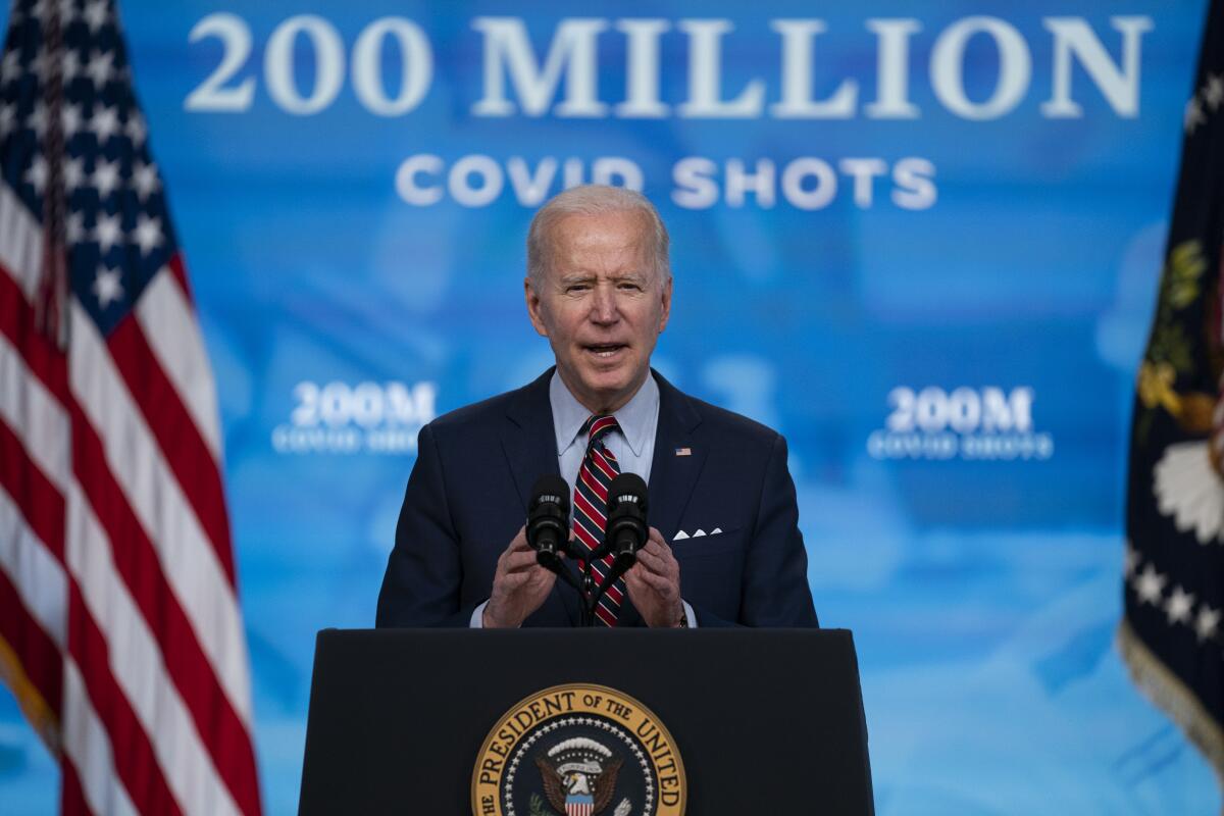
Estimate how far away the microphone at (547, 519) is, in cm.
972.0
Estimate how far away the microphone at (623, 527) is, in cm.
973.1
